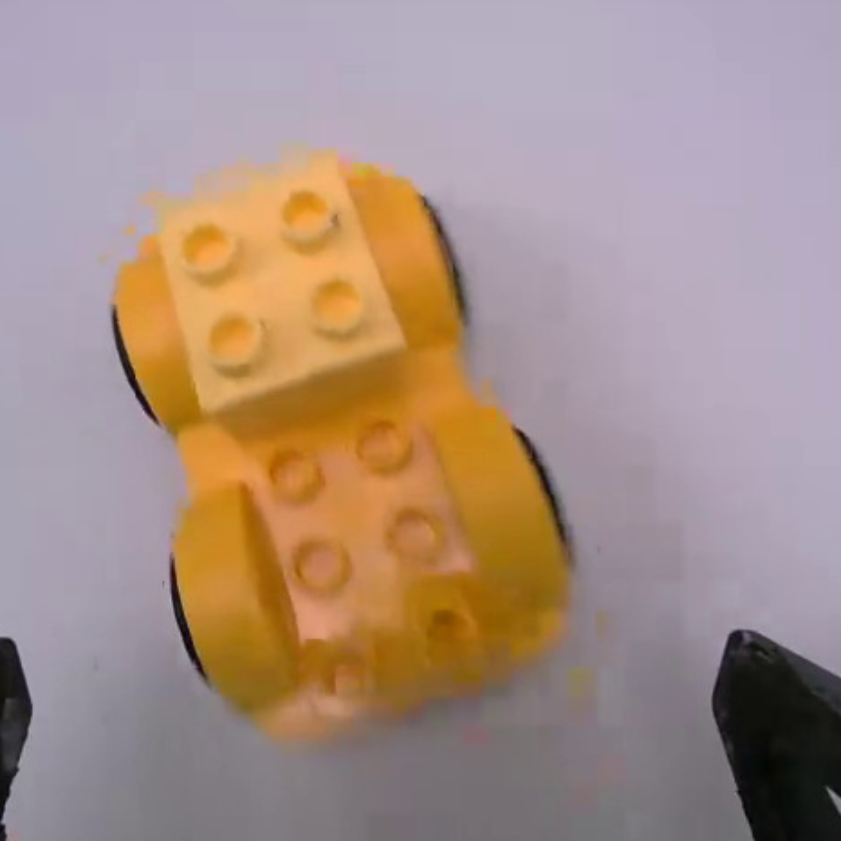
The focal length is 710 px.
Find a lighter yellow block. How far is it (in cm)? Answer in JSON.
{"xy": [273, 287], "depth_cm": 10.7}
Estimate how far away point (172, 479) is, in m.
0.140
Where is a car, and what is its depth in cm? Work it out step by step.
Location: (358, 560)
Edges: (254, 172), (411, 709)
Apparent size = sqrt((411 - 254)**2 + (709 - 172)**2) = 559 px
True size ~ 8.7 cm
Depth = focal length * true size / apparent size = 710 * 8.7 / 559 = 11.1 cm
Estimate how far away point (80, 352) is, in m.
0.151
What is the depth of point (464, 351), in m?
0.142
